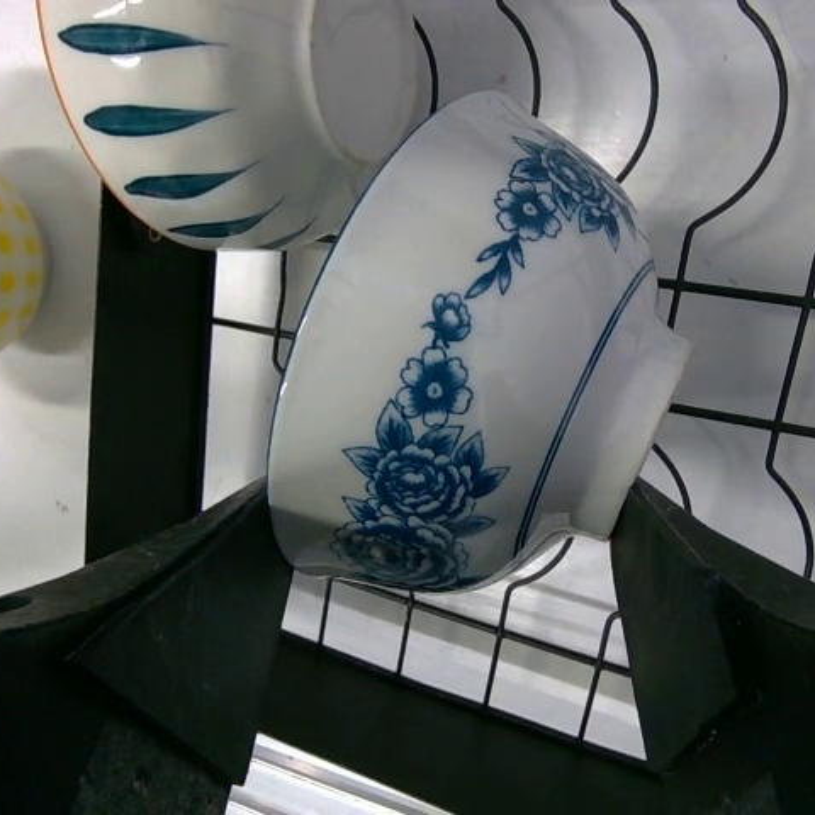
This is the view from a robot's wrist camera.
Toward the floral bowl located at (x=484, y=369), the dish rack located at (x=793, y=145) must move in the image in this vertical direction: down.
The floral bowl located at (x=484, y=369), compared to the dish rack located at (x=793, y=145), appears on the left side in the image.
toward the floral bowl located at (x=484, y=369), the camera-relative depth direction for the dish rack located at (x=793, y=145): closer
